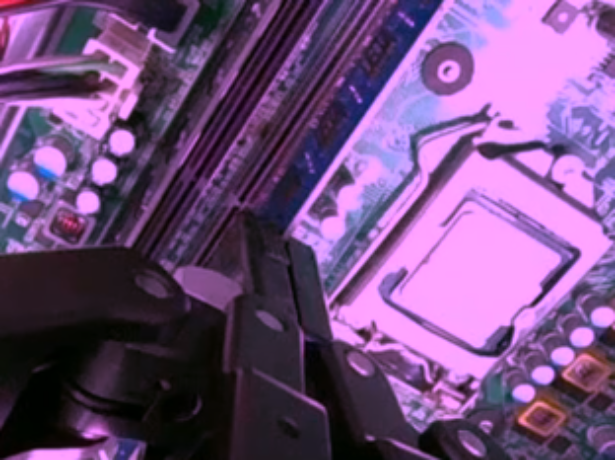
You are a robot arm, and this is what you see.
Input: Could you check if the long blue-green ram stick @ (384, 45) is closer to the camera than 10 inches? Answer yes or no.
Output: yes
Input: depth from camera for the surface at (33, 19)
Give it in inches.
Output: 7.3
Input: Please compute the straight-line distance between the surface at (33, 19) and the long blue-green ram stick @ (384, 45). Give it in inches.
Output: 3.2
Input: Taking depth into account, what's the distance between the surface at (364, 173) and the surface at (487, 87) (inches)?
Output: 1.3
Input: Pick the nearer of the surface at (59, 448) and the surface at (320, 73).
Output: surface at (59, 448)
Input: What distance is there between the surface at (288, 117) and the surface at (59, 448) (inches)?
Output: 4.2
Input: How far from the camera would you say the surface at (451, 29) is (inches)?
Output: 7.4
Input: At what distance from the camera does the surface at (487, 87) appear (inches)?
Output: 7.7
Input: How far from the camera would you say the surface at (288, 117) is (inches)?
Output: 7.5
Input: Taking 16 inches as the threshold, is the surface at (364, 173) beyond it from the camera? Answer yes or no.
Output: no
